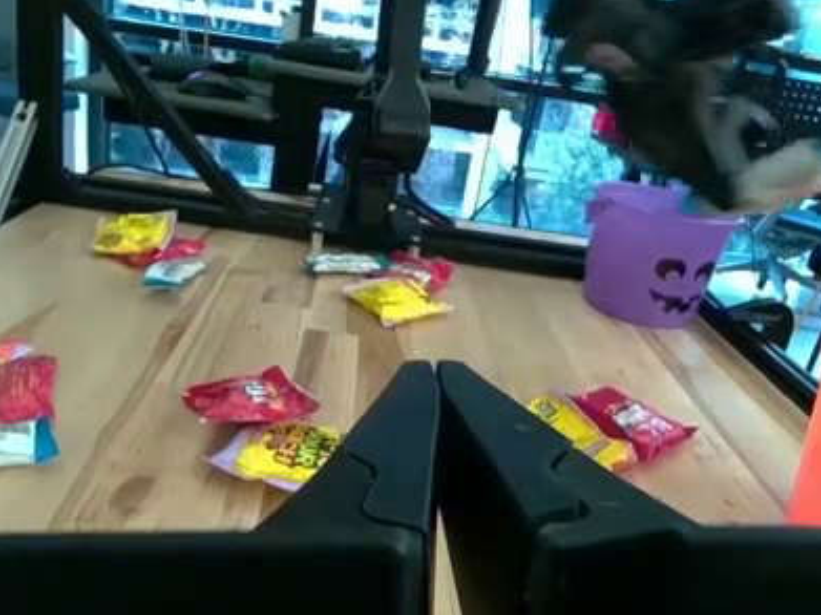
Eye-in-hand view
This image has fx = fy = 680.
<question>Please give the horizontal and the vertical move that line up the jaws with the red packet located at <263, 397>.
[a] right by 8 centimeters, up by 16 centimeters
[b] right by 8 centimeters, down by 16 centimeters
[c] left by 8 centimeters, up by 16 centimeters
[d] left by 8 centimeters, down by 16 centimeters</question>
<answer>[d]</answer>
<question>Where does the yellow crinkled foil-like candy packet located at <276, 452> lie vertically with respect to the gripper's line of approach, according to the wrist camera?
[a] up by 17 centimeters
[b] down by 17 centimeters</question>
<answer>[b]</answer>
<question>Lateral offset direction of the yellow crinkled foil-like candy packet located at <276, 452> relative to the TCP: left or right?
[a] left
[b] right</question>
<answer>[a]</answer>
<question>find the forward offset of the yellow crinkled foil-like candy packet located at <276, 452> from the fingertips along the approach axis
[a] 12 centimeters
[b] 22 centimeters</question>
<answer>[b]</answer>
<question>What advance is still needed to bring the fingertips level with the red packet located at <263, 397>?
[a] 14 centimeters
[b] 26 centimeters</question>
<answer>[b]</answer>
